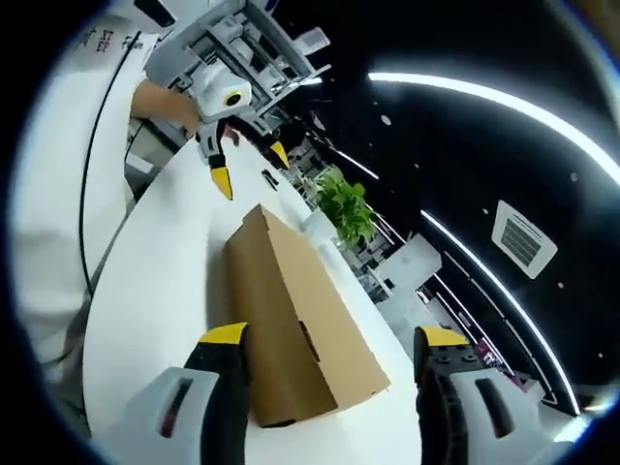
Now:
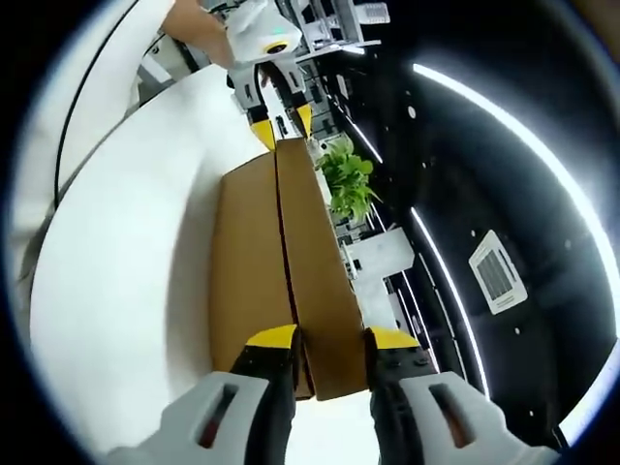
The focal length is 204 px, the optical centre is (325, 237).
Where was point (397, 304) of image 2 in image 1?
[440, 307]
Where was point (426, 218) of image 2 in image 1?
[438, 215]
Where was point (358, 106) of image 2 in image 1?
[337, 133]
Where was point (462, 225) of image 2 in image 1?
[473, 207]
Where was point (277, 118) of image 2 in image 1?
[263, 172]
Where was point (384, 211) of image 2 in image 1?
[397, 224]
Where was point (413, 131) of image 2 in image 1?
[394, 137]
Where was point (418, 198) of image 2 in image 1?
[423, 198]
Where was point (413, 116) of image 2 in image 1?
[388, 123]
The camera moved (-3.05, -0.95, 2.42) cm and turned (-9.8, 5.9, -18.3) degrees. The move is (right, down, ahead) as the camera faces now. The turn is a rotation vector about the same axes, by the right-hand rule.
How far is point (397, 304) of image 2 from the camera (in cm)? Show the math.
Match in image 1: (440, 307)
Lens distortion: too large to triangulate
Depth ≈ 567.5 cm
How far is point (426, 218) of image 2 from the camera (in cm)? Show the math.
Match in image 1: (438, 215)
Lens distortion: too large to triangulate
Depth ≈ 385.3 cm
